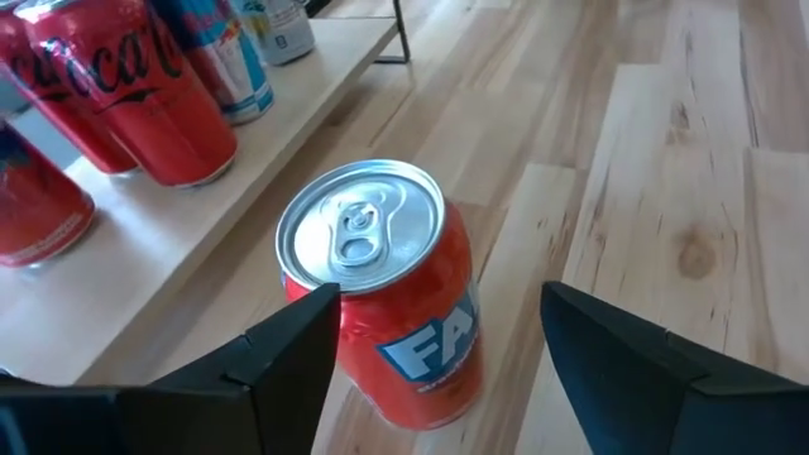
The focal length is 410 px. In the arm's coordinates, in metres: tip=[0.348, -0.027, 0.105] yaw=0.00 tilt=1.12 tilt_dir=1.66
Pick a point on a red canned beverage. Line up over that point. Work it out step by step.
Red canned beverage: at (27, 68)
Going straight down, the gripper lands at: (455, 350)
Error right in the picture ≈ -0.241 m
Error up in the picture ≈ 0.181 m
Picture right, in the arm's axes = (cos(yaw), sin(yaw)) = (cos(0.00), sin(0.00)) = (1.000, 0.000)
Picture up, in the arm's axes = (-sin(yaw), cos(yaw)) = (0.000, 1.000)
Move = error right · picture right + error up · picture up = -0.241 · (1.000, 0.000) + 0.181 · (0.000, 1.000) = (-0.241, 0.181) m
New position = tip + move = (0.348, -0.027) + (-0.241, 0.181) = (0.107, 0.154) m
Distance to move = √((-0.241)² + 0.181²) = 0.301 m
Lined up before the move (within 0.02 m)? 0.301 ≥ 0.02, so no
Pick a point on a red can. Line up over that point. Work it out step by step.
Red can: at (105, 39)
Going straight down, the gripper lands at: (455, 350)
Error right in the picture ≈ -0.163 m
Error up in the picture ≈ 0.157 m
Picture right, in the arm's axes = (cos(yaw), sin(yaw)) = (cos(0.00), sin(0.00)) = (1.000, 0.000)
Picture up, in the arm's axes = (-sin(yaw), cos(yaw)) = (0.000, 1.000)
Move = error right · picture right + error up · picture up = -0.163 · (1.000, 0.000) + 0.157 · (0.000, 1.000) = (-0.163, 0.157) m
New position = tip + move = (0.348, -0.027) + (-0.163, 0.157) = (0.185, 0.130) m
Distance to move = √((-0.163)² + 0.157²) = 0.226 m
Lined up before the move (within 0.02 m)? 0.226 ≥ 0.02, so no
